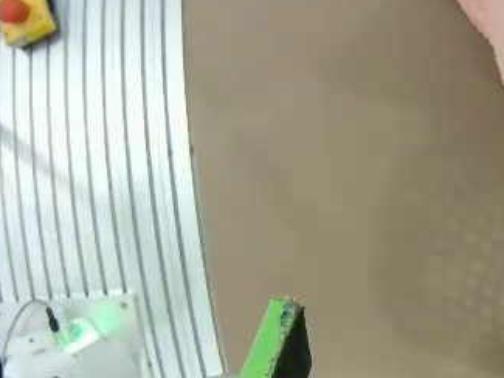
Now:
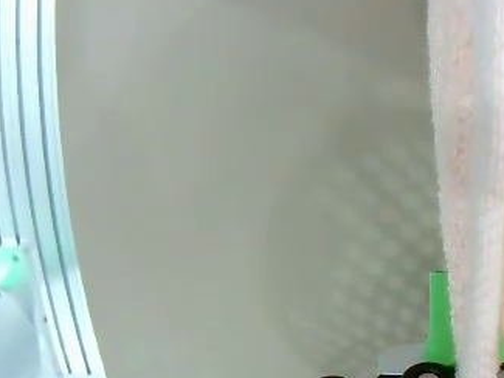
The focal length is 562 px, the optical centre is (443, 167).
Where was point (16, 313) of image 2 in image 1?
[122, 356]
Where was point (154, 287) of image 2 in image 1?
[278, 289]
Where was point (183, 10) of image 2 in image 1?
[294, 66]
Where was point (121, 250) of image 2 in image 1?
[249, 259]
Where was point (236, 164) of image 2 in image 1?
[344, 179]
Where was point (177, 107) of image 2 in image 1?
[294, 138]
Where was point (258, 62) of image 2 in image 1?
[354, 100]
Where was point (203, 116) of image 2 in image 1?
[316, 144]
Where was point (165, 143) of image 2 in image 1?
[286, 167]
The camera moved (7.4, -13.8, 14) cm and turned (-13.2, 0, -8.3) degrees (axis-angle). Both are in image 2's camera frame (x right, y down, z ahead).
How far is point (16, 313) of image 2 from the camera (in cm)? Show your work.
Same point in image 1: (122, 356)
Lens distortion: too large to triangulate
Estimated depth ~ 52.2 cm
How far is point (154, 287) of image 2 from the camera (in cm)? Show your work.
Same point in image 1: (278, 289)
Lens distortion: too large to triangulate
Estimated depth ~ 44.9 cm
